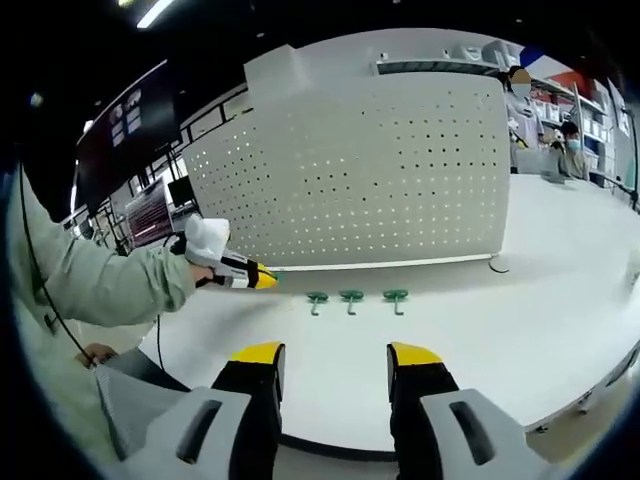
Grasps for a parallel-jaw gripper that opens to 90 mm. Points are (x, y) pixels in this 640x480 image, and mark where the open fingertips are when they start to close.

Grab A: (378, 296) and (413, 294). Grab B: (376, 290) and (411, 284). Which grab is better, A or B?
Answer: A

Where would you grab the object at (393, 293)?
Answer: [[377, 298], [414, 293]]

